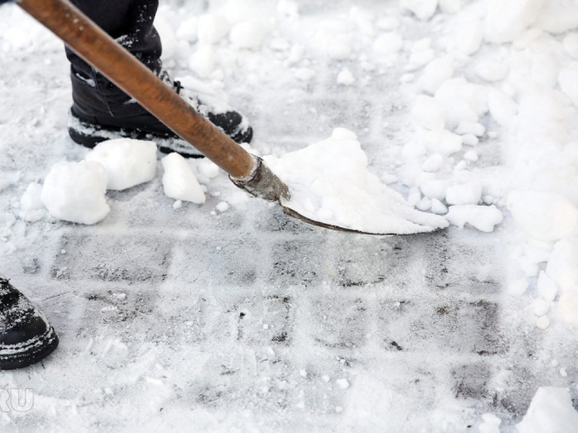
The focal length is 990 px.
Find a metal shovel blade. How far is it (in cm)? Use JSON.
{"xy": [282, 195], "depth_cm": 152.5}
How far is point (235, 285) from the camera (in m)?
1.539
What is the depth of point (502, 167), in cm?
167.3
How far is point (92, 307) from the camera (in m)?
1.525
